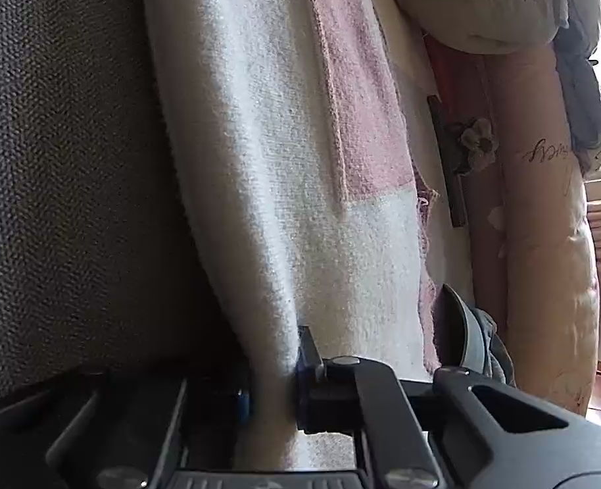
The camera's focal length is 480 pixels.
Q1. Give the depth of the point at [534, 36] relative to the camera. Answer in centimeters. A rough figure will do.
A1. I'd say 54 cm.

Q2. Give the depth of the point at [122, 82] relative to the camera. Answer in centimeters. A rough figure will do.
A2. I'd say 11 cm.

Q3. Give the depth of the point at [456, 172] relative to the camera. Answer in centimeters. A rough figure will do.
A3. I'd say 57 cm.

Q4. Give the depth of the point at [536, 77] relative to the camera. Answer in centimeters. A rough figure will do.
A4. I'd say 62 cm.

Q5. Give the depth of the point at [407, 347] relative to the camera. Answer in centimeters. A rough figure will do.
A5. I'd say 25 cm.

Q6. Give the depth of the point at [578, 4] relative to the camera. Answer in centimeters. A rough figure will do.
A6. I'd say 64 cm.

